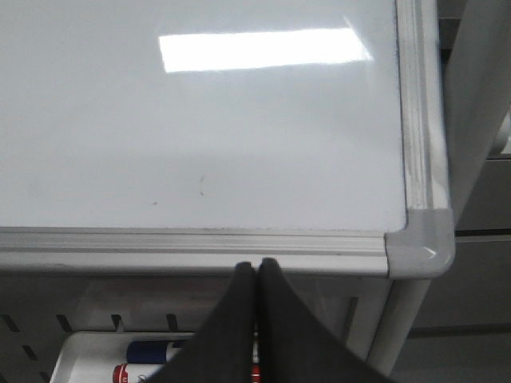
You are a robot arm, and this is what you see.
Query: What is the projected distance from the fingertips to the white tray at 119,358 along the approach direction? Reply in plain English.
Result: The fingertips would come level with the white tray at 119,358 after a forward move of 14cm.
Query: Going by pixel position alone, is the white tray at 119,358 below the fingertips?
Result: Yes.
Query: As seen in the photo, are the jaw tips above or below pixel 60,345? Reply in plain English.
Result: The jaw tips appear above pixel 60,345 in the photo.
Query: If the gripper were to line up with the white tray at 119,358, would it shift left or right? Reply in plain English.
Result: The lateral correction needed for the white tray at 119,358 is to the left.
